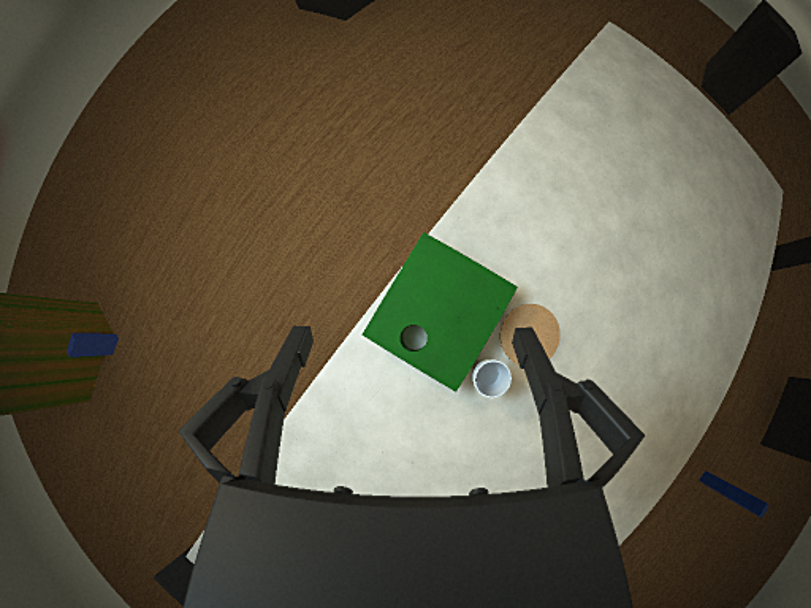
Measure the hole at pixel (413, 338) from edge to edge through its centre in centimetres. Approximately 3 cm
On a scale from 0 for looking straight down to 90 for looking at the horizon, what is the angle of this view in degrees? Approximately 7°
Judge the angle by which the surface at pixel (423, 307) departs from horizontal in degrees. Approximately 0°
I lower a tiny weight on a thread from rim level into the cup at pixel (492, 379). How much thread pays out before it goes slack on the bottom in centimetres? Approximately 4 cm
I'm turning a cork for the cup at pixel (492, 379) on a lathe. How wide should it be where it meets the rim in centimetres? Approximately 4 cm
